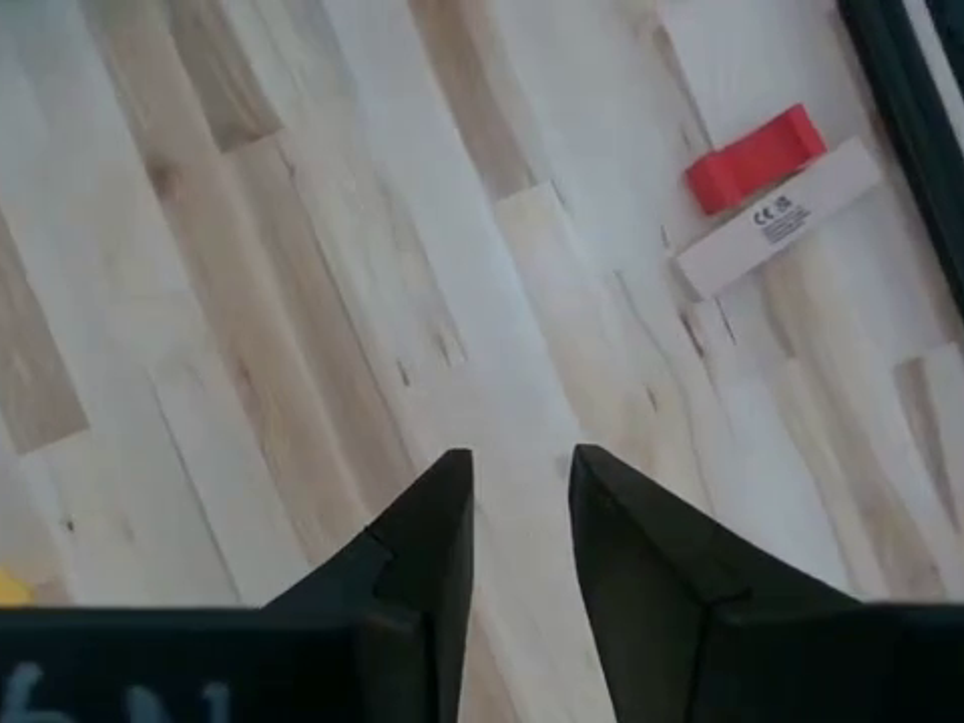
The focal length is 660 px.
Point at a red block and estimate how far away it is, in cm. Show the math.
Position in the image: (752, 155)
Opposite edges: (741, 138), (768, 187)
Size in the image = sqrt((768 - 741)**2 + (187 - 138)**2) = 56 px
Physical size ~ 3.1 cm
Distance = focal length * physical size / size in the image = 660 * 3.1 / 56 = 36.5 cm
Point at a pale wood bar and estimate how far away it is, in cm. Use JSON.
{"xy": [778, 217], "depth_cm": 36.2}
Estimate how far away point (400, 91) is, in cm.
37.2
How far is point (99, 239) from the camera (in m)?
0.38
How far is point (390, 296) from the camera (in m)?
0.38
